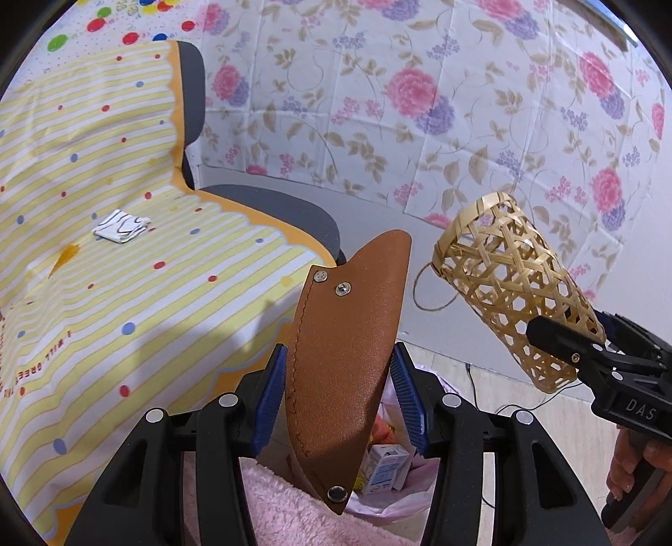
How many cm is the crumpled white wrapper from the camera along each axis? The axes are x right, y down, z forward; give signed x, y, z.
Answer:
(-36.2, -10.9, 30.8)
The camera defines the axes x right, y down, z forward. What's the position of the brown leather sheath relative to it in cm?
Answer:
(0.5, 3.0, 11.5)
